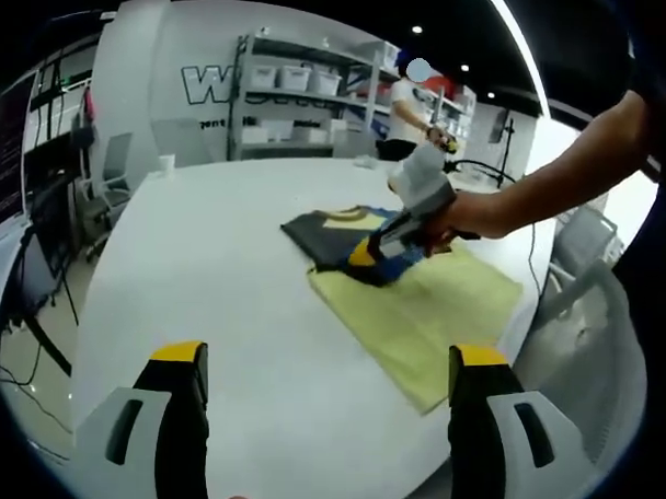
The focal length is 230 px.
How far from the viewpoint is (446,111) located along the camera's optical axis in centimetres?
366.9

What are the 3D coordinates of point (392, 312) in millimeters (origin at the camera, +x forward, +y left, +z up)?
(286, -77, -81)

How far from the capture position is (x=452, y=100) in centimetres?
377.8

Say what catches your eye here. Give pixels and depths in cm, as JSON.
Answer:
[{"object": "standing person", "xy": [405, 119], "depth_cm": 147.3}, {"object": "garment", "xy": [345, 232], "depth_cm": 45.6}, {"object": "white cup", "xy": [165, 165], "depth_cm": 67.3}, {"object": "yellow-green template", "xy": [422, 305], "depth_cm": 30.1}]

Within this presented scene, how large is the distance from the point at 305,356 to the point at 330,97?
247.2cm

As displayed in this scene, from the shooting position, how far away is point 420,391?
189mm

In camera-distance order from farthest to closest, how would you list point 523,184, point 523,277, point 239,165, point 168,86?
point 168,86, point 239,165, point 523,277, point 523,184

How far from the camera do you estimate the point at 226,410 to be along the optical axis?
0.150m

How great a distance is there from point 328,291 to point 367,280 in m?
0.065

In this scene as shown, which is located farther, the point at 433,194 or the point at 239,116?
the point at 239,116

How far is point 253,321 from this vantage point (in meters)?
0.246

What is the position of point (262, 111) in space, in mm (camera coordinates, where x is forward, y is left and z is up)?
(2294, 830, 1618)

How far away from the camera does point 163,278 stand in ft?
0.890

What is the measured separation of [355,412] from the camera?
6.67 inches

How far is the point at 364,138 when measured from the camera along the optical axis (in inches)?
88.75

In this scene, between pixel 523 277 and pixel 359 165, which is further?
pixel 359 165

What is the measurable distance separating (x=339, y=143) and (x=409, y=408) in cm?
237.2

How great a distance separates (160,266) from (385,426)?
365 millimetres
